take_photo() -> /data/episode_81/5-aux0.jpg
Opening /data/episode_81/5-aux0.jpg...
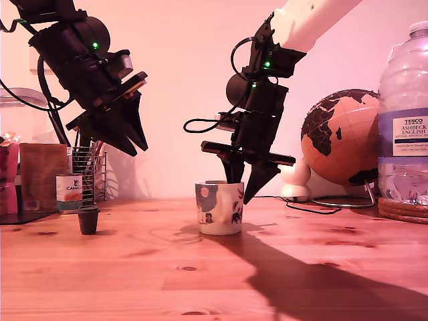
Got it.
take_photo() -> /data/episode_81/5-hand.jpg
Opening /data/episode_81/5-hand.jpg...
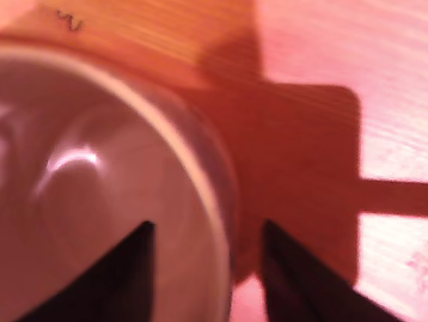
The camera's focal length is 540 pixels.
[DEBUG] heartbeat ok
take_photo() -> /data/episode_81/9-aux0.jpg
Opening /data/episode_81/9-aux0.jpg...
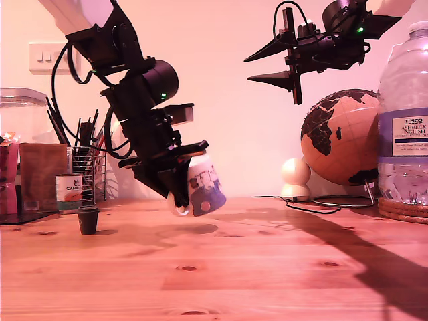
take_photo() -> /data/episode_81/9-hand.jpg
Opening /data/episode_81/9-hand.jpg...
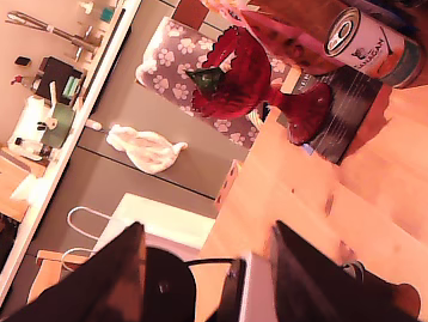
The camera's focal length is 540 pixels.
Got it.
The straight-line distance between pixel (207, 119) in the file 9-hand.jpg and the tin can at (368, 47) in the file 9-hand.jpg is 58.2 cm.
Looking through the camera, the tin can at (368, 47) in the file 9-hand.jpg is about 53.7 cm away.
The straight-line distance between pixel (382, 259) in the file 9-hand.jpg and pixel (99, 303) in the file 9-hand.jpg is 45.9 cm.
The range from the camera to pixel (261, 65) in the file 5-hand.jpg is 17.0 cm.
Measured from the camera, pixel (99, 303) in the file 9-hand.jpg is 9.3 cm away.
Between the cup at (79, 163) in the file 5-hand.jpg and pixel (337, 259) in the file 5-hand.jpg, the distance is 8.8 cm.
